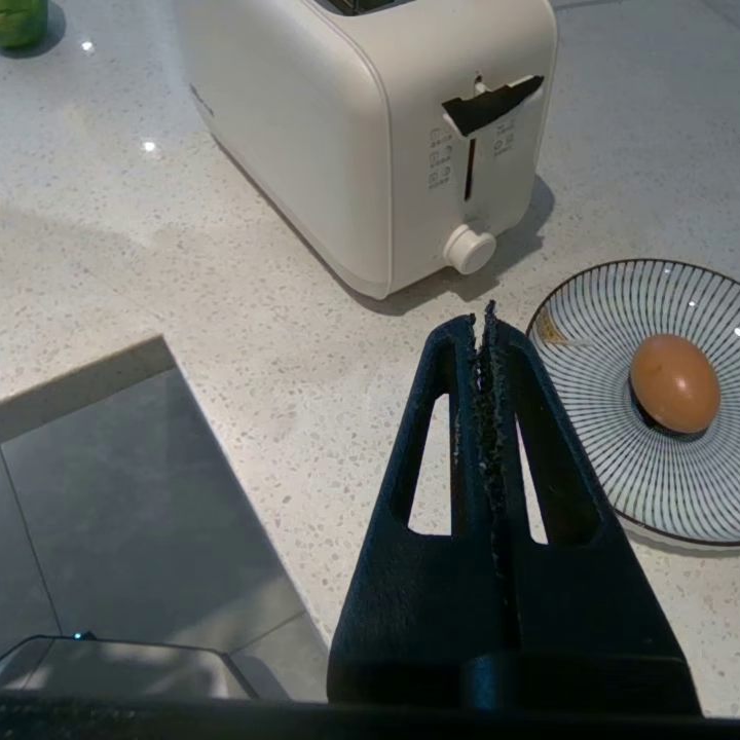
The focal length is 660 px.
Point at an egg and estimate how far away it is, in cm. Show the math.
Pixel: (671, 373)
Edge pixels: (639, 347), (713, 420)
Span in the image = sqrt((713 - 639)**2 + (420 - 347)**2) = 104 px
Physical span ~ 5.5 cm
Depth = focal length * physical span / span in the image = 660 * 5.5 / 104 = 34.9 cm
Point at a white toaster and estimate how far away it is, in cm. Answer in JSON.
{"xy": [374, 99], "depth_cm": 28.7}
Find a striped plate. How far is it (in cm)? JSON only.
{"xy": [717, 489], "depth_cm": 36.0}
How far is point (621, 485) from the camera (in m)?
0.356
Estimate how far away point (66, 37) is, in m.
0.542
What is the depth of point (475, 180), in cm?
34.9
